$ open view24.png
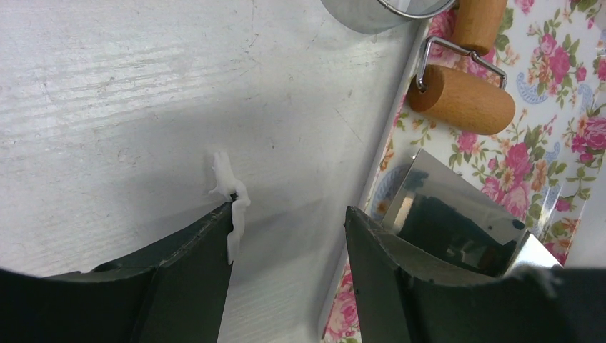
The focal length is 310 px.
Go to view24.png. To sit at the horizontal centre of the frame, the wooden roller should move left.
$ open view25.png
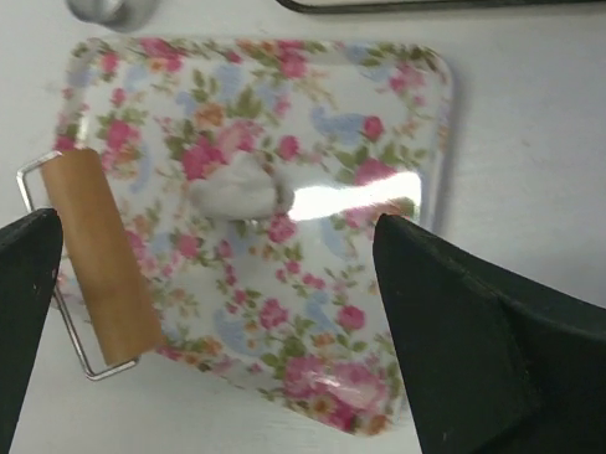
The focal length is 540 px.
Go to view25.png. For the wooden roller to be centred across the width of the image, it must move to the right.
